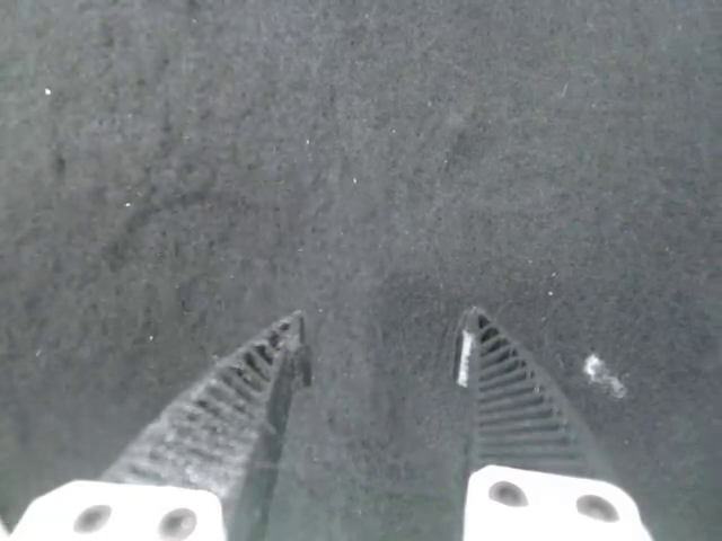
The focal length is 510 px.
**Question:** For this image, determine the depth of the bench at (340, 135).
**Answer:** 15.6 cm

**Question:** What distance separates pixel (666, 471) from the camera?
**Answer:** 14.3 cm

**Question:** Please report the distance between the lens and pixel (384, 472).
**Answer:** 14.9 cm

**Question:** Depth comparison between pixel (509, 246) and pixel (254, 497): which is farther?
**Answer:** Pixel (509, 246)

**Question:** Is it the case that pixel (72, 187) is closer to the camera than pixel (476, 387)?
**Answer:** No

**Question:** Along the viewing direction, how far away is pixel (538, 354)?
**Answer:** 14.8 cm

